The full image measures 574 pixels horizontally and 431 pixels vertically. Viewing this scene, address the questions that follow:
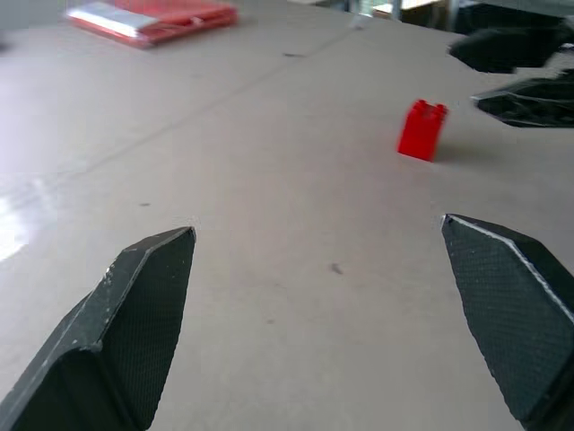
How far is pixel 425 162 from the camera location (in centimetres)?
31.1

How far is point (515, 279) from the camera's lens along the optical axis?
0.070 meters

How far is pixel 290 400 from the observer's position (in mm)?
159

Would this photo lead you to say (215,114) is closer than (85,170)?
No

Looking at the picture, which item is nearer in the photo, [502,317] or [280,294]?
[502,317]

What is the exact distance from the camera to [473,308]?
0.087 metres

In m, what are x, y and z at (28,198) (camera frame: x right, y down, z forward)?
(-0.202, -0.014, 0.272)

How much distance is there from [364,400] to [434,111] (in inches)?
9.29

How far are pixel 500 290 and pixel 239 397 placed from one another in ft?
0.412

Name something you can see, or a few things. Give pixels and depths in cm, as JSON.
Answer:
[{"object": "red cube", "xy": [421, 129], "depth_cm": 30.0}]

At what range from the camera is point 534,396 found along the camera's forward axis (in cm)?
6.4

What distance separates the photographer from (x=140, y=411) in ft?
0.219

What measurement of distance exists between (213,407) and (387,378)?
81 millimetres

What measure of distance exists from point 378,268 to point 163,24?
0.515 m

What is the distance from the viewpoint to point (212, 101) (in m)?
0.402

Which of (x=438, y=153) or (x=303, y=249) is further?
(x=438, y=153)

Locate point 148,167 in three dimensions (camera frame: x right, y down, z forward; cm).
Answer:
(-11.9, -4.2, 30.2)

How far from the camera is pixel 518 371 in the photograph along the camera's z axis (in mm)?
69
